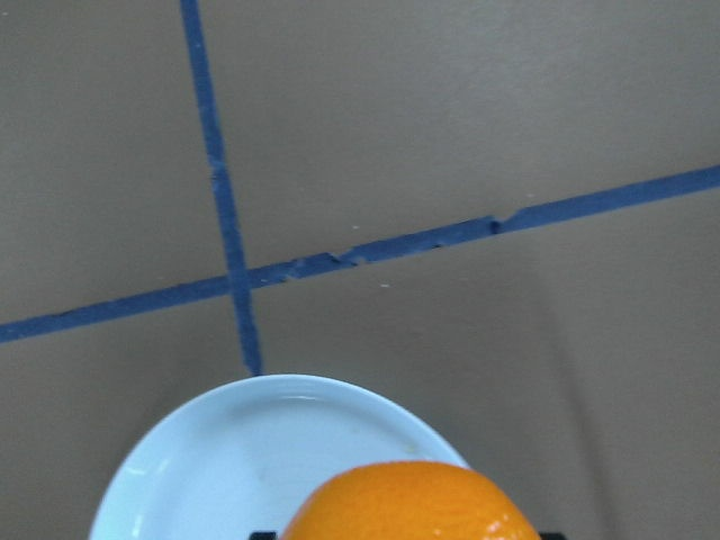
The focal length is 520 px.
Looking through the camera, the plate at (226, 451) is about 24.6 centimeters away.
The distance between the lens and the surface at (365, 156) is 26.1 centimeters.
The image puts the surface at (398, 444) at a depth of 23.3 centimeters.
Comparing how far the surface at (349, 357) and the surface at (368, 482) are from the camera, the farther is the surface at (349, 357).
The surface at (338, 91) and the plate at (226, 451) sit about 18.6 centimeters from each other.
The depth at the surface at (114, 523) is 24.0 centimeters.
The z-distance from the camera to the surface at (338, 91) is 26.8 centimeters.
